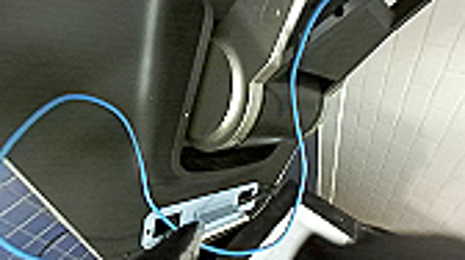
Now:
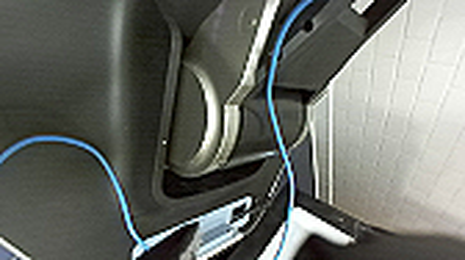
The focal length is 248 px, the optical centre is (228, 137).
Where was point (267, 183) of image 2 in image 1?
[275, 172]
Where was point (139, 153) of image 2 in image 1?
[162, 124]
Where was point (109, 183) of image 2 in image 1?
[131, 149]
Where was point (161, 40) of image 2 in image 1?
[195, 15]
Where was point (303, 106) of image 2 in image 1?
[320, 95]
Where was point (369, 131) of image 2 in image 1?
[377, 135]
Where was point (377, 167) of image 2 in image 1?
[382, 172]
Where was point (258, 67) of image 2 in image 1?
[286, 48]
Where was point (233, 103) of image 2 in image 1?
[258, 81]
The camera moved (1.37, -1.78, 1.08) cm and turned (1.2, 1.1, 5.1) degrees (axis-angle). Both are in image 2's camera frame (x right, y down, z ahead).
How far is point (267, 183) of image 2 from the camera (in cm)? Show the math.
Match in image 1: (275, 172)
Lens distortion: small
Corrected for the turn = (275, 172) rotated by (-1.2, -1.1, -5.1) degrees = (273, 173)
Parallax in y = 173 − 183 = -10 px
Pixels from centre = 173 − 137 = 36 px
Depth = (focal length × move down − pixels from centre × move ahead) ÷ parallax = (248 × (-1.78) − 36 × 1.08) ÷ (-10) = (-441.44 − 38.88) ÷ (-10) = -480.32 ÷ (-10) = 48.0 cm
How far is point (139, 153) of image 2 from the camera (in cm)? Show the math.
Match in image 1: (162, 124)
Lens distortion: small
Corrected for the turn = (162, 124) rotated by (-1.2, -1.1, -5.1) degrees = (156, 135)
Parallax in y = 135 − 153 = -18 px
Pixels from centre = 135 − 137 = -2 px
Depth = (focal length × move down − pixels from centre × move ahead) ÷ parallax = (248 × (-1.78) − (-2) × 1.08) ÷ (-18) = (-441.44 − (-2.16)) ÷ (-18) = -439.28 ÷ (-18) = 24.4 cm
